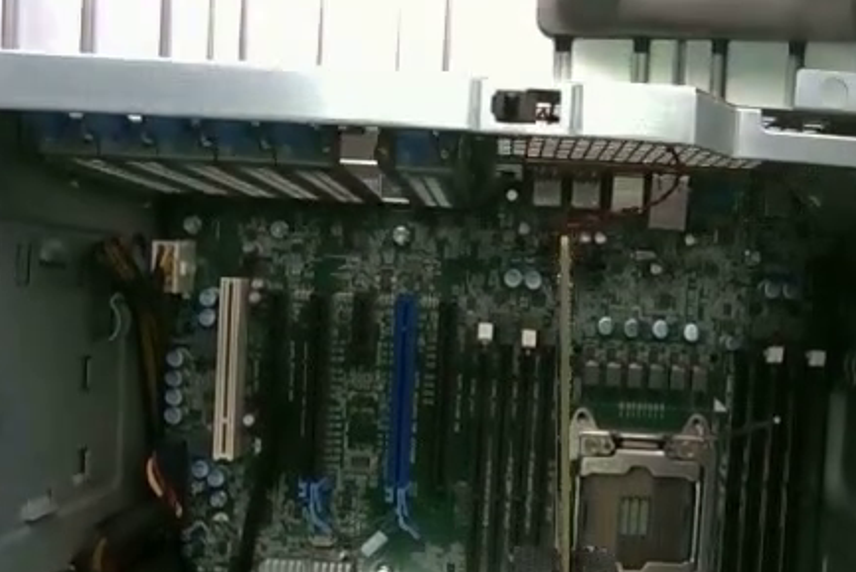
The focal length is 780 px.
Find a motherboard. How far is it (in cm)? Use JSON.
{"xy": [455, 394], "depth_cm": 37.8}
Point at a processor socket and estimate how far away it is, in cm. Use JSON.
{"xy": [645, 483], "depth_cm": 37.9}
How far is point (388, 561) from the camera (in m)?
0.382
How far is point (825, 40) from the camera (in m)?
0.395
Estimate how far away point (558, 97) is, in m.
0.226
